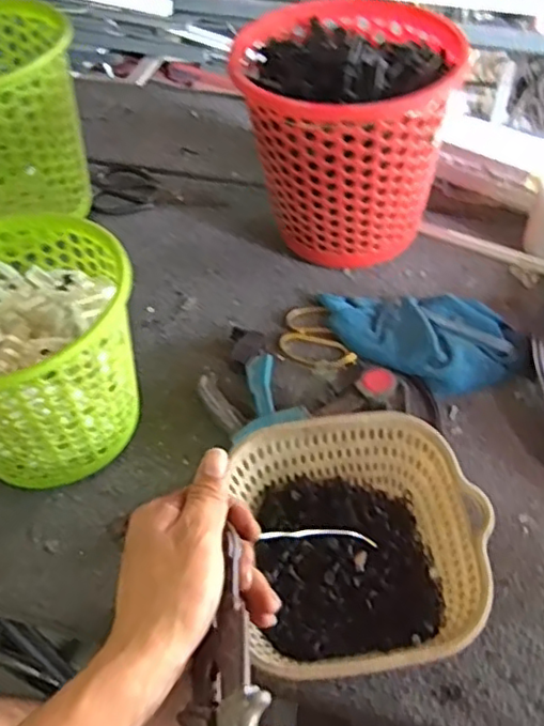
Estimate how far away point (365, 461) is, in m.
0.483
